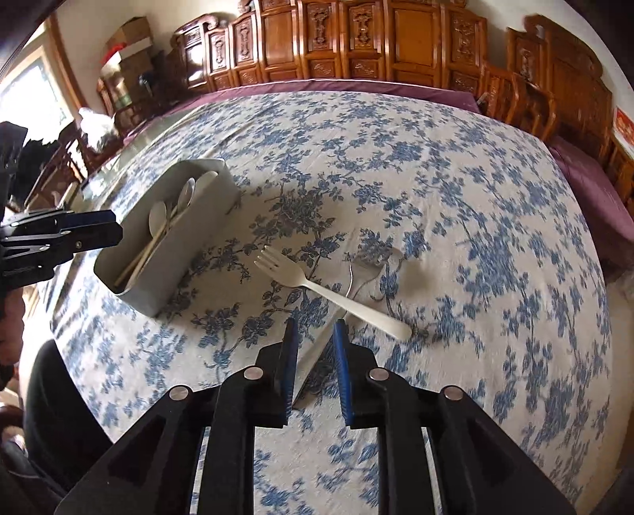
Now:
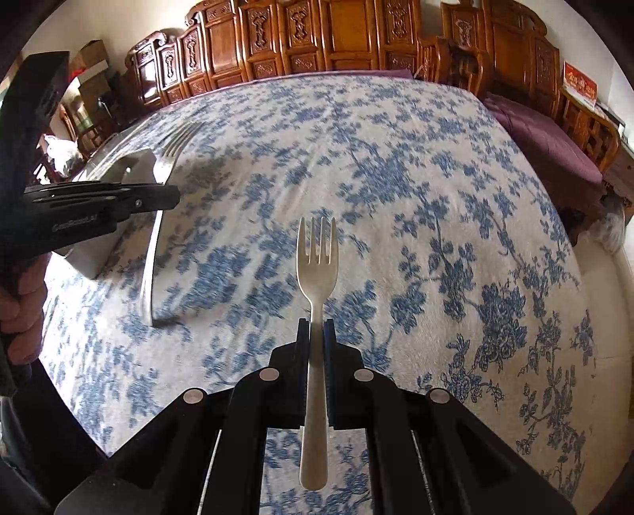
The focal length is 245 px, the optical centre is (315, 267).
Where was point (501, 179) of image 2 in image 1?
[575, 267]
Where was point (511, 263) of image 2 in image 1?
[572, 360]
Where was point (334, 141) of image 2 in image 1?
[443, 201]
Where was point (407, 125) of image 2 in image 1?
[503, 190]
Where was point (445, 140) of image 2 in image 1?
[536, 214]
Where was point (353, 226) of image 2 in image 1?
[473, 321]
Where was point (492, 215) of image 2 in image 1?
[567, 312]
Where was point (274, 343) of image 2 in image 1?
hidden
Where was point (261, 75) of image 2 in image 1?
[318, 74]
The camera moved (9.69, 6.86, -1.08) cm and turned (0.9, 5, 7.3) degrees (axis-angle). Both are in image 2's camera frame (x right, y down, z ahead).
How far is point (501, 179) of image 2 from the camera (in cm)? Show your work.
In image 1: (575, 267)
Lens distortion: too large to triangulate
Depth by eye ≈ 21.8 cm
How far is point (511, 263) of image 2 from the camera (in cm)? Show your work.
In image 1: (572, 360)
Lens distortion: too large to triangulate
Depth by eye ≈ 16.1 cm
